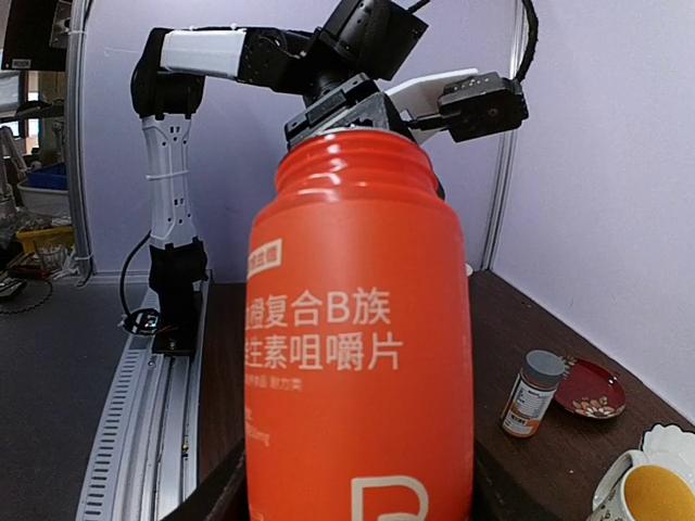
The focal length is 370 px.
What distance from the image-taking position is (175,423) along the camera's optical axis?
37.6cm

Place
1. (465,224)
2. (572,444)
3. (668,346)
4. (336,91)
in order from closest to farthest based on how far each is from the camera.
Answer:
(336,91), (572,444), (668,346), (465,224)

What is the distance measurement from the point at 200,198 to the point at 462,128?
0.632m

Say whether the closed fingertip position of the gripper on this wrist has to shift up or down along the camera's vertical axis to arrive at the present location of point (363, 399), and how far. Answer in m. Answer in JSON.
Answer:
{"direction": "up", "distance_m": 0.031}

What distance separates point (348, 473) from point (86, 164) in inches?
32.07

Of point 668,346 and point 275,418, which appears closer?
point 275,418

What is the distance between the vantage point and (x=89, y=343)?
47.5 cm

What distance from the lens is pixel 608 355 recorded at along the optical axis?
60.2 centimetres

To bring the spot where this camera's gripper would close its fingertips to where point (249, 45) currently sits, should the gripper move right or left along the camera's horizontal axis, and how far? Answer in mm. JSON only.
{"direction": "left", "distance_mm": 97}

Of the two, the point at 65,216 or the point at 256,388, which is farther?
the point at 65,216

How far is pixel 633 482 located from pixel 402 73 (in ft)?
2.668

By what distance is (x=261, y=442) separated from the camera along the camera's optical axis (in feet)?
0.212

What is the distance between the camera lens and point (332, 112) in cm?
20.2

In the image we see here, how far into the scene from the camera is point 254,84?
29.8 cm

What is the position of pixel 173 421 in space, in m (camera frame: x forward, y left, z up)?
(0.377, 0.215, -0.196)

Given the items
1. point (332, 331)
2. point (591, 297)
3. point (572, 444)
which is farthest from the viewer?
point (591, 297)

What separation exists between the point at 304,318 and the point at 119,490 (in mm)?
380

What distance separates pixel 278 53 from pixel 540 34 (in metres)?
0.787

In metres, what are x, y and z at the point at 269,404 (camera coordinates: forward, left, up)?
(0.065, 0.016, -0.028)

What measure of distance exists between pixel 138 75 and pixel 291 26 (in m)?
0.365

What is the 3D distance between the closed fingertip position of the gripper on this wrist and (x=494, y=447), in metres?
0.385

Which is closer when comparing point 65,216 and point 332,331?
point 332,331

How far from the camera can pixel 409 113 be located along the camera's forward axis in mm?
230

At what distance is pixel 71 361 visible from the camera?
0.427 metres

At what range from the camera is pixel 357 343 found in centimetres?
6.1

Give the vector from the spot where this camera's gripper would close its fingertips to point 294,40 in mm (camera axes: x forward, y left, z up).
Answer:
(188, 52, 244)

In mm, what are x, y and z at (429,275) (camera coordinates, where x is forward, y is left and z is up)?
(68, -14, -3)
